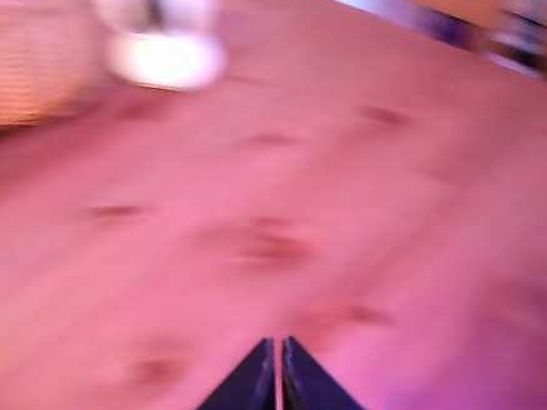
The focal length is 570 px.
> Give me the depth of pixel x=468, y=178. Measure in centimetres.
49.2
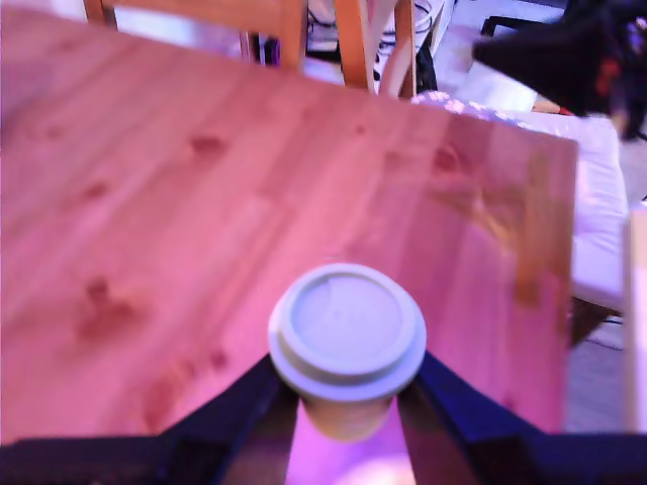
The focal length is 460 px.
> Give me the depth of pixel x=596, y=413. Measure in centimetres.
99.2
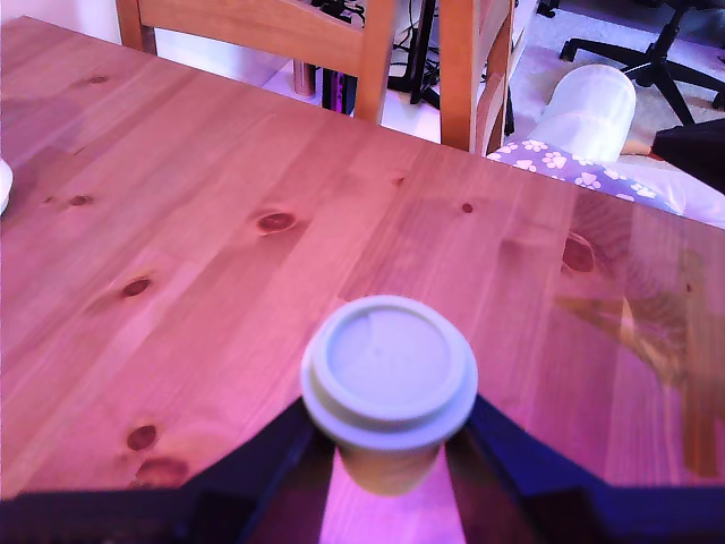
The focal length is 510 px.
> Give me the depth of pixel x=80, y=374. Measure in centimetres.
29.8
